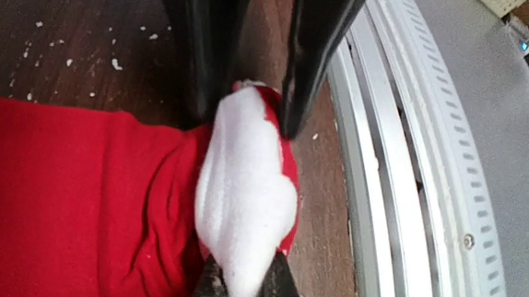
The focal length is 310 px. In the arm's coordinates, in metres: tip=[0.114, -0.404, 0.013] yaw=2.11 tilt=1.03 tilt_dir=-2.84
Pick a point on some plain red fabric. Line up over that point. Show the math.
Plain red fabric: pixel (66, 203)
Going straight down, the gripper lands at: (245, 265)
Gap right in the picture ≈ -0.061 m
Gap up in the picture ≈ 0.015 m
Picture right, in the arm's axes = (cos(yaw), sin(yaw)) = (cos(2.11), sin(2.11)) = (-0.513, 0.858)
Picture up, in the arm's axes = (-sin(yaw), cos(yaw)) = (-0.858, -0.513)
Move = gap right * picture right + gap up * picture up = -0.061 * (-0.513, 0.858) + 0.015 * (-0.858, -0.513) = (0.018, -0.060) m
Target = tip + move = (0.114, -0.404) + (0.018, -0.060) = (0.132, -0.464) m
Distance to move = sqrt(0.018^2 + (-0.060)^2) = 0.063 m
Lined up before moving (within 0.02 m)? 0.063 >= 0.02, so no
